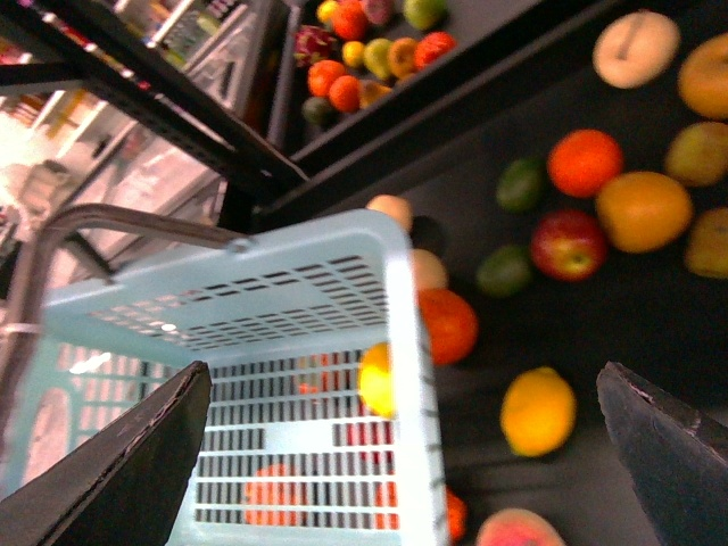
Query: Is the x-value of the yellow-orange fruit @ x=539, y=410 larger than that of the lemon in the image?
Result: yes
Query: Would the lemon have to move rightward in the image to sit directly above or below the yellow-orange fruit @ x=539, y=410?
Result: yes
